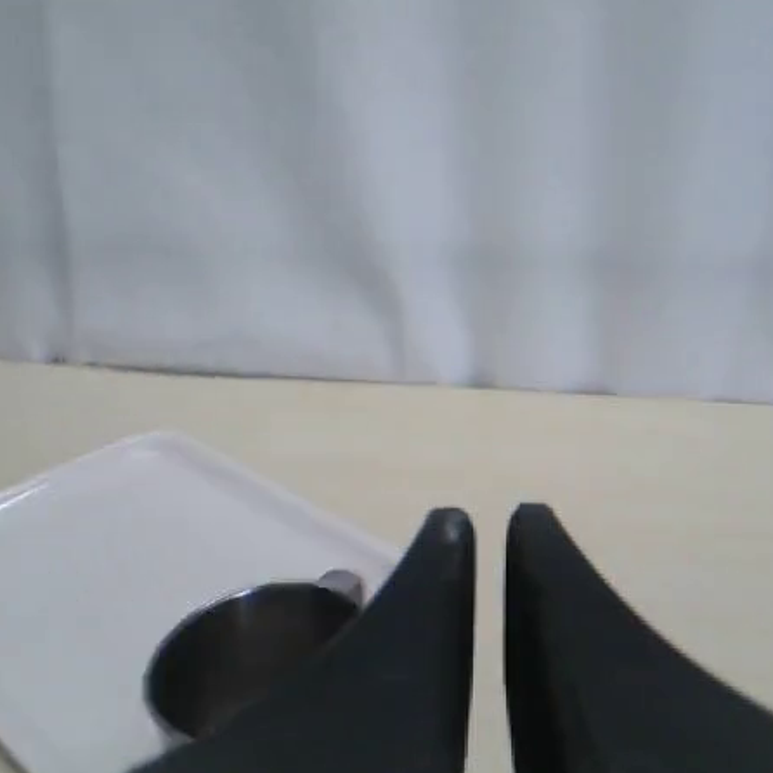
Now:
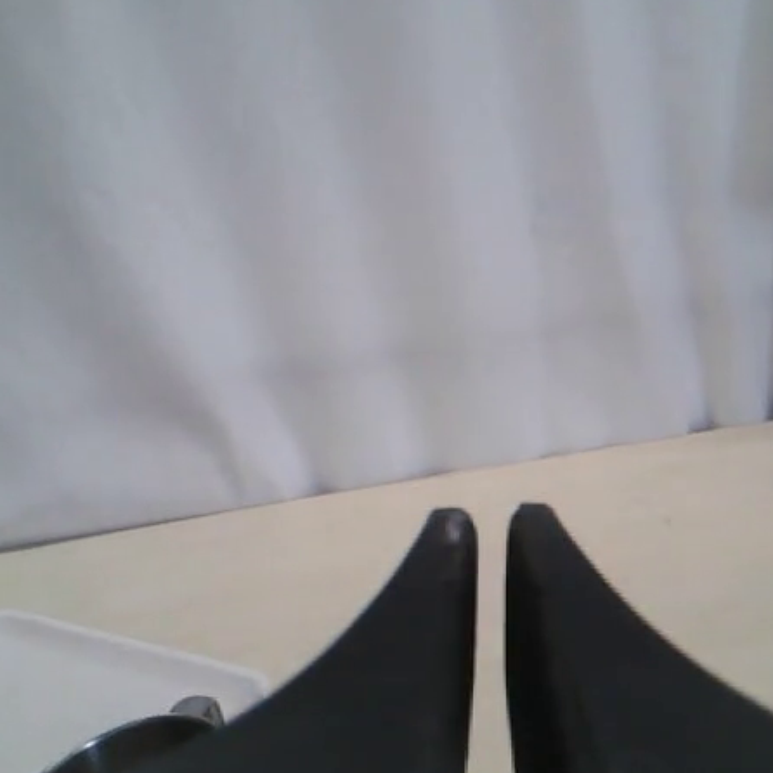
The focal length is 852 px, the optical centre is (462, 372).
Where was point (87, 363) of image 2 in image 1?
[280, 209]
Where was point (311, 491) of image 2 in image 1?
[468, 381]
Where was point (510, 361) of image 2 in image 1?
[706, 293]
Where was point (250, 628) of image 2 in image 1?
[393, 506]
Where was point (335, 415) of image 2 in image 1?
[508, 311]
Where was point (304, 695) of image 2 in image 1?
on the gripper
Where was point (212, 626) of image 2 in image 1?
[357, 494]
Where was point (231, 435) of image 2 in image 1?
[402, 310]
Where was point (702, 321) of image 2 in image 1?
out of view
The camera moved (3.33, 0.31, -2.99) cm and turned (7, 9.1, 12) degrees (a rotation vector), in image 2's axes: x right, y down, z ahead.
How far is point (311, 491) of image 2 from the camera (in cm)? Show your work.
Match in image 1: (468, 381)
Lens distortion: small
Corrected for the turn = (468, 381) rotated by (-7, -9.1, -12) degrees = (345, 499)
Disparity in x = 345 − 311 = 34 px
Pixels from centre = 345 − 462 = -117 px
Depth = (focal length × move right − pixels from centre × move ahead) ÷ disparity = (852 × 3.33 − (-117) × (-2.99)) ÷ 34 = (2837.16 − 349.83) ÷ 34 = 2487.33 ÷ 34 = 73.2 cm
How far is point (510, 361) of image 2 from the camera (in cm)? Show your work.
Match in image 1: (706, 293)
Lens distortion: small
Corrected for the turn = (706, 293) rotated by (-7, -9.1, -12) degrees = (554, 364)
Disparity in x = 554 − 510 = 44 px
Pixels from centre = 554 − 462 = 92 px
Depth = (focal length × move right − pixels from centre × move ahead) ÷ disparity = (852 × 3.33 − 92 × (-2.99)) ÷ 44 = (2837.16 − (-275.08)) ÷ 44 = 3112.24 ÷ 44 = 70.7 cm
